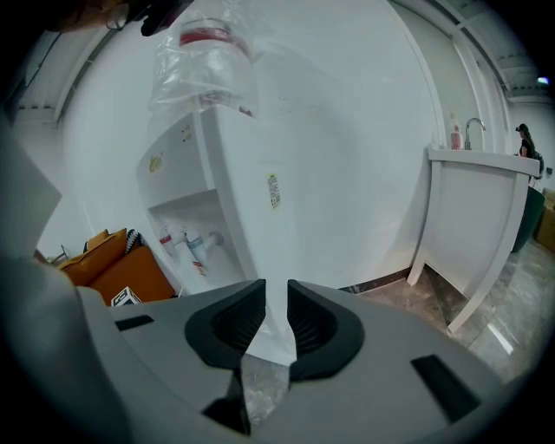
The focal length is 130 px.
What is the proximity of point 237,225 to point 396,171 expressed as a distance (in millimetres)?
636

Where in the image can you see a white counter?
(468, 216)

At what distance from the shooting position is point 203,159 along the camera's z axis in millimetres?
138

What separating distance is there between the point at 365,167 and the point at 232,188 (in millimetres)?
499

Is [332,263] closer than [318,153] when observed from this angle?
No

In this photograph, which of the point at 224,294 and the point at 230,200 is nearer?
the point at 224,294

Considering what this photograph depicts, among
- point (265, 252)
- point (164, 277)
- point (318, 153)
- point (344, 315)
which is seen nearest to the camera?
point (344, 315)

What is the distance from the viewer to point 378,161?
413 millimetres

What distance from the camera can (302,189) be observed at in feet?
1.518

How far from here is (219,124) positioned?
122 millimetres

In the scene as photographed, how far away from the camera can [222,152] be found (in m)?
0.132

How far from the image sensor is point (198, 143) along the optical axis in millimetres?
132

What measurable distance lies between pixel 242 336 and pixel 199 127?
8.32 inches

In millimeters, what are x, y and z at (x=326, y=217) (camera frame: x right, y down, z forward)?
(186, -9, 495)

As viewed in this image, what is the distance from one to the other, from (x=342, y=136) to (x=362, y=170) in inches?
5.73

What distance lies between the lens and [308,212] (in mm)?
491

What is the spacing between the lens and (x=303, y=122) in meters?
0.385

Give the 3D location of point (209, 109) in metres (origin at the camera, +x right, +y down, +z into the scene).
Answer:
(-0.081, -0.128, 0.115)
